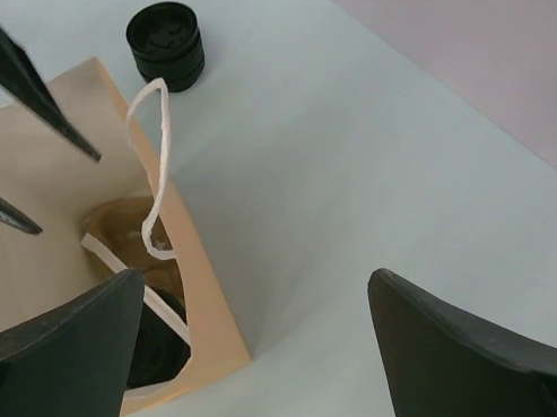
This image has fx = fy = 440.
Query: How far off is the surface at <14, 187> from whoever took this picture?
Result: 35.1 centimetres
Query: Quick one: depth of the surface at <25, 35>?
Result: 64.1 centimetres
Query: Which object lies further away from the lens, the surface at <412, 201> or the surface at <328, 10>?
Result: the surface at <328, 10>
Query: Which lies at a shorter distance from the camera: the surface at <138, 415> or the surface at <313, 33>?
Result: the surface at <138, 415>
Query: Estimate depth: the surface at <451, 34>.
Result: 53.0 centimetres
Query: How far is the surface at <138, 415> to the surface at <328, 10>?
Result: 58.1 centimetres
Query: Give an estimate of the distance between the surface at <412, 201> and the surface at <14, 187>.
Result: 42.3 centimetres
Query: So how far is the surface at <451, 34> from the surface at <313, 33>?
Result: 18.7 centimetres
